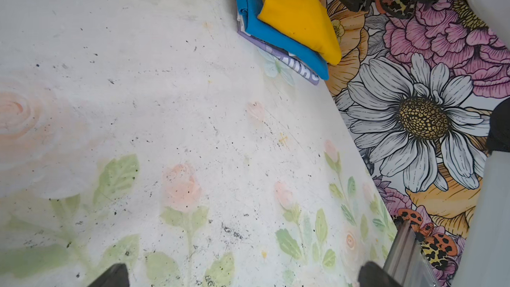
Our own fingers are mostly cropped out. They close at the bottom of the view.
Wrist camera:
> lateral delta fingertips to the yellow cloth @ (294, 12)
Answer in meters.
Right: 0.090 metres.
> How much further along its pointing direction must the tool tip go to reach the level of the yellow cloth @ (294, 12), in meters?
Approximately 0.393 metres.
